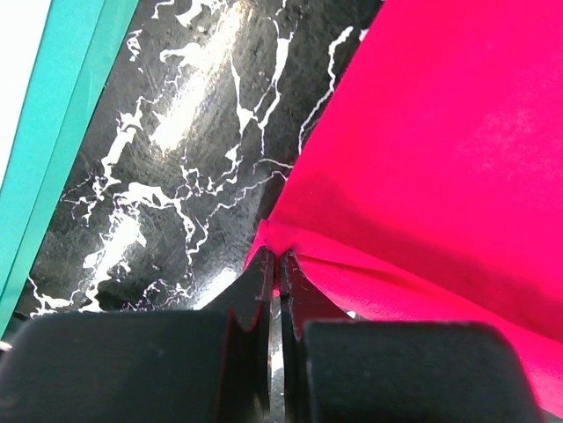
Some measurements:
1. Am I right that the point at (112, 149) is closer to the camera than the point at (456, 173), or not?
no
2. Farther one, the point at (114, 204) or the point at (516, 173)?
the point at (114, 204)
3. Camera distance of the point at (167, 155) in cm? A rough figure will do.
around 17 cm
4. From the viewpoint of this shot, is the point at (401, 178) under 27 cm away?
yes
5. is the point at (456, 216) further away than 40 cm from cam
no
